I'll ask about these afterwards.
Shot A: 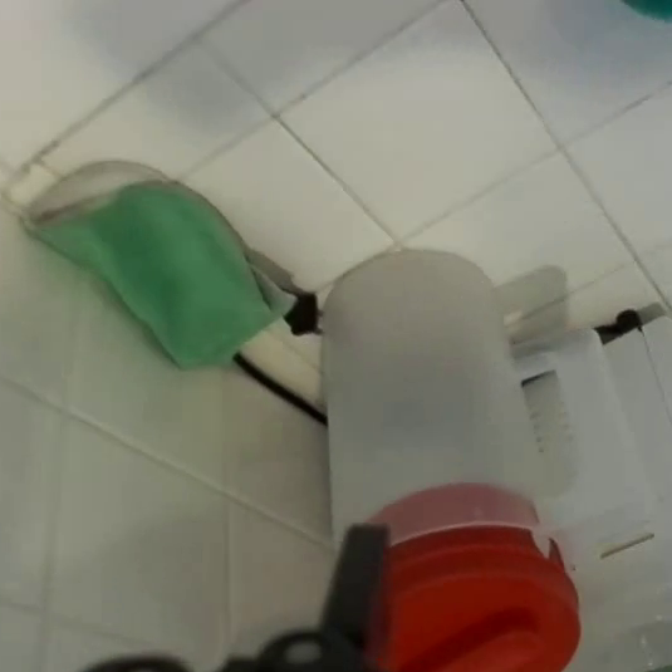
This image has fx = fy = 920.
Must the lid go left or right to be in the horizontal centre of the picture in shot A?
left
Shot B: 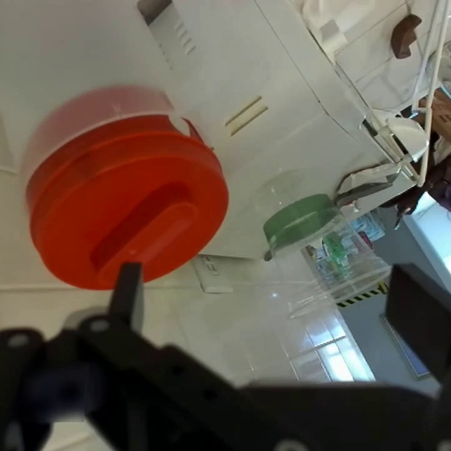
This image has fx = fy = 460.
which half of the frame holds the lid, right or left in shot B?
left
